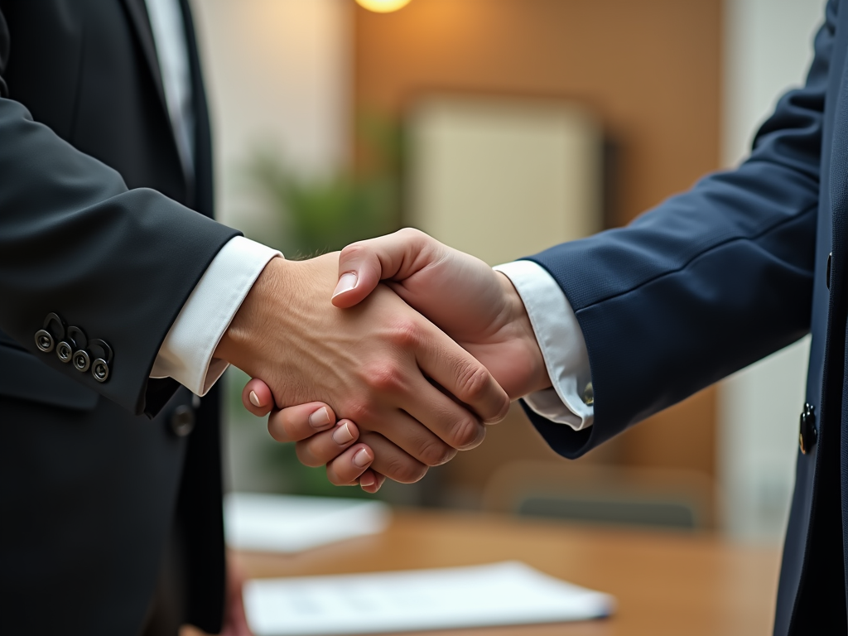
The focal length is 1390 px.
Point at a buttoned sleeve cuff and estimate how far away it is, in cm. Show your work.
Position in the image: (555, 347)
Opposite edges: (529, 260), (578, 430)
Size in pixels = √((578 − 529)² + (430 − 260)²) = 177 px
Actual size ≈ 9.5 cm
Depth = focal length × actual size / size in pixels = 1390 × 9.5 / 177 = 74.6 cm
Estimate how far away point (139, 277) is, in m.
0.63
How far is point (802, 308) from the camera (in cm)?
74.5
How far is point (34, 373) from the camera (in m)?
0.69
